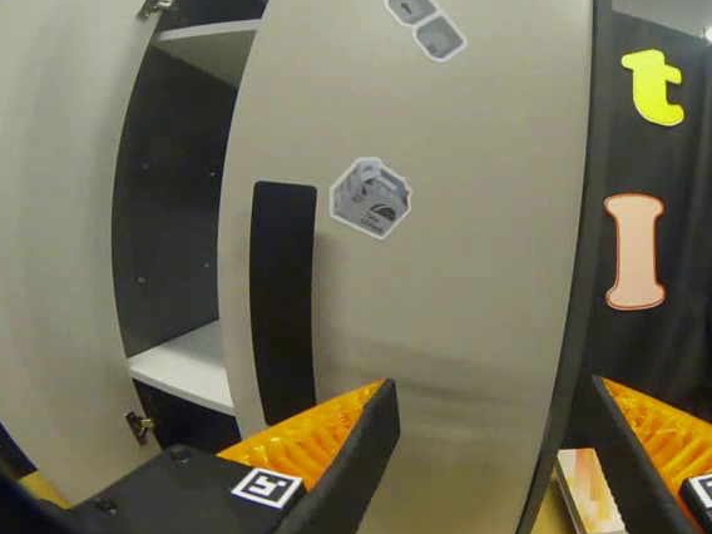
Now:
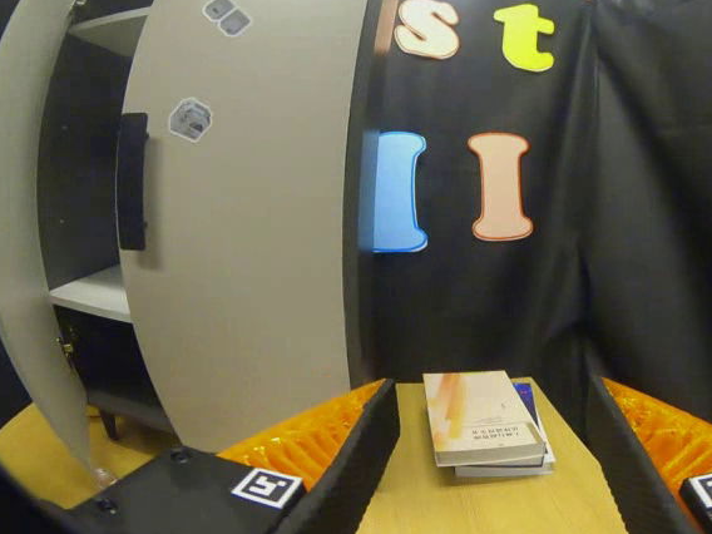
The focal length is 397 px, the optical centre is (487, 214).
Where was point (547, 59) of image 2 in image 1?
[677, 112]
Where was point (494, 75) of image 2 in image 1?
[626, 129]
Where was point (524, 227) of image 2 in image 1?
[657, 295]
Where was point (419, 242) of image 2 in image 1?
hidden
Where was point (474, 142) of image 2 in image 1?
[611, 204]
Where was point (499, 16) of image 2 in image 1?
[627, 63]
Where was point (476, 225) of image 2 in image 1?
[610, 293]
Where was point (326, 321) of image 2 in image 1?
[535, 445]
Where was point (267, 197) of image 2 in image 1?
[486, 312]
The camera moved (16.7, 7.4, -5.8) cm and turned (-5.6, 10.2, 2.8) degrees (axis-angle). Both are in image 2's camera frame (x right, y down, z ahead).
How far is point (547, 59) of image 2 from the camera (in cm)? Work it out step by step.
In image 1: (677, 112)
Lens distortion: too large to triangulate
Depth ≈ 115.0 cm
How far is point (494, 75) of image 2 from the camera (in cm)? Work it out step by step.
In image 1: (626, 129)
Lens distortion: too large to triangulate
Depth ≈ 107.4 cm
